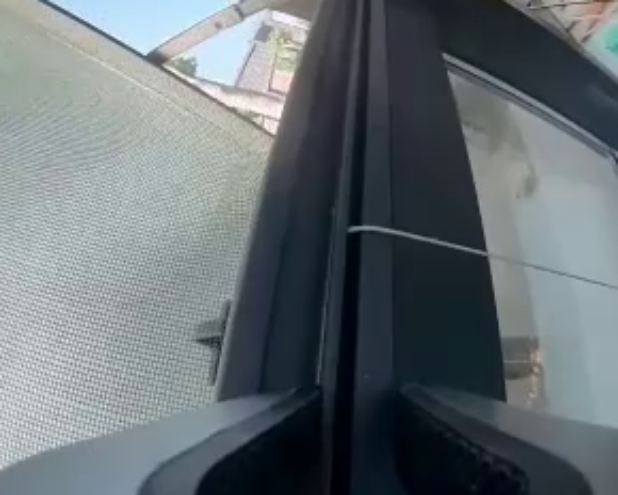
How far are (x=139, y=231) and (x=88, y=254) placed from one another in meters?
0.08

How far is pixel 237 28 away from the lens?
42.7 centimetres

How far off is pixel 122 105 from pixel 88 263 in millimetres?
264

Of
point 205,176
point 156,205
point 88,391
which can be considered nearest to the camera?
point 88,391

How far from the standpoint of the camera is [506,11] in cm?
34.8

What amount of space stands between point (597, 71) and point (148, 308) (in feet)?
2.65

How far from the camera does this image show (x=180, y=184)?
49.6 cm

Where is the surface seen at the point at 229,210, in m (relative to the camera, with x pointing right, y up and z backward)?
(-0.134, 0.062, -0.534)

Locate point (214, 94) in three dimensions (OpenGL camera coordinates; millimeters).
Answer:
(-173, 268, -532)

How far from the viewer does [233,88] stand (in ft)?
1.71

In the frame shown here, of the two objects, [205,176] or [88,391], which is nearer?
[88,391]

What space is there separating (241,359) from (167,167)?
46.6 centimetres

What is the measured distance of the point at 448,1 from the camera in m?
0.35

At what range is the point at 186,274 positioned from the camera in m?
0.46

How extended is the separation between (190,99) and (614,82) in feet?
2.53

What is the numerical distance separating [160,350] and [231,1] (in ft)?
1.64

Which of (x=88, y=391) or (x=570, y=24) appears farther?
(x=570, y=24)

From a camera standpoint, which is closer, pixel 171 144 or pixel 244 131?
pixel 171 144

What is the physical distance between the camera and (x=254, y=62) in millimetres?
476

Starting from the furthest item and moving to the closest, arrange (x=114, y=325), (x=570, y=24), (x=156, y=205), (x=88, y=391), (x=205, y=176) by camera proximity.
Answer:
(x=570, y=24) → (x=205, y=176) → (x=156, y=205) → (x=114, y=325) → (x=88, y=391)

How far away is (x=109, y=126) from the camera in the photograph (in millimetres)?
449

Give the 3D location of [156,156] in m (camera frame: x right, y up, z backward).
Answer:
(-0.245, 0.142, -0.485)

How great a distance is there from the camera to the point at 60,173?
390mm
